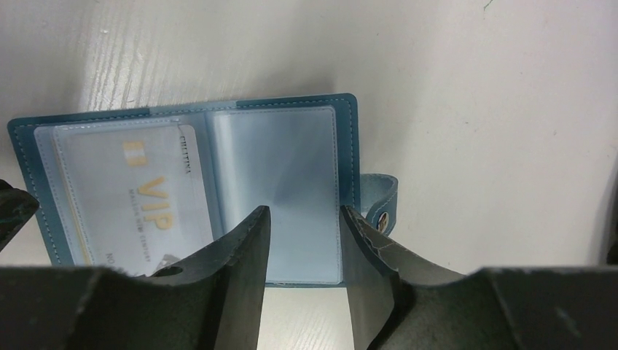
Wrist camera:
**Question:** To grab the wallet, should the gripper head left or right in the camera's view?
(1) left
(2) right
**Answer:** 1

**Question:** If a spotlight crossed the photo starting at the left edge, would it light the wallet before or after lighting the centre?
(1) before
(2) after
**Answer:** 1

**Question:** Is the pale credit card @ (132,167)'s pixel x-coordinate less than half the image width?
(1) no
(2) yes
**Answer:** 2

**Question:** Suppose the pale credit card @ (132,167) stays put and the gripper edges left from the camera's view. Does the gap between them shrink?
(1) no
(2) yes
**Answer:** 2

